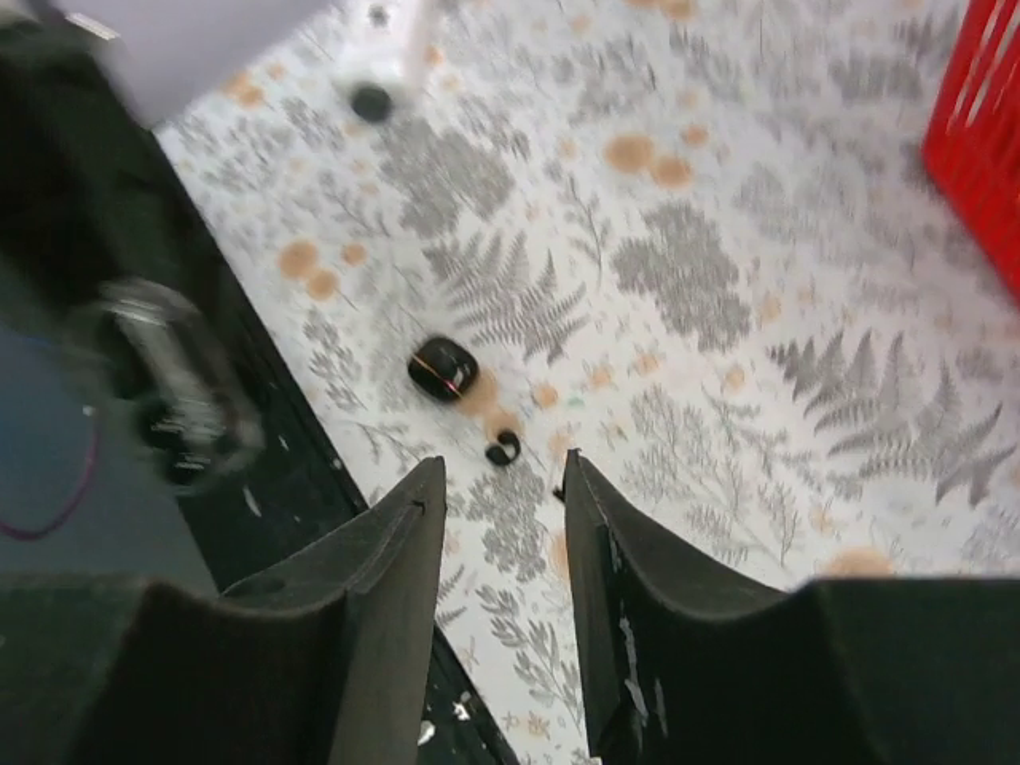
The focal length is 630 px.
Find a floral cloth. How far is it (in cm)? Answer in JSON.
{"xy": [666, 207], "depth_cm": 49.4}
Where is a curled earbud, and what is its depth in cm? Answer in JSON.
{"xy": [504, 453], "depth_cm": 45.1}
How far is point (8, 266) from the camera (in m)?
0.186
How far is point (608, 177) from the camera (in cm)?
51.6
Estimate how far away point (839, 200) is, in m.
0.465
